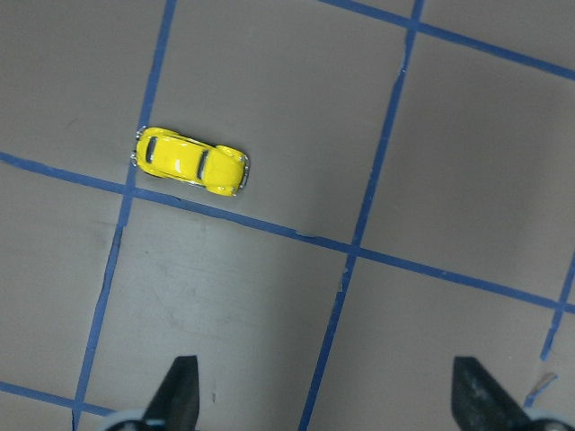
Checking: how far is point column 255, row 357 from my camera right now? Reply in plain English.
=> 0.455 m.
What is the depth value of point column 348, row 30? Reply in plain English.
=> Its depth is about 0.427 m.
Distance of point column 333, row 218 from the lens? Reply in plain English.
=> 0.445 m or so.
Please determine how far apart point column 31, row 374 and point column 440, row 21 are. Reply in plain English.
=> The distance is about 0.571 m.
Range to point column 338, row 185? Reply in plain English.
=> Point column 338, row 185 sits about 0.442 m away.
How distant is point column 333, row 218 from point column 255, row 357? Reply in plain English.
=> Just about 0.174 m.
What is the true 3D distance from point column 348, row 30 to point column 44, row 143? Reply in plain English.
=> It's about 0.332 m.
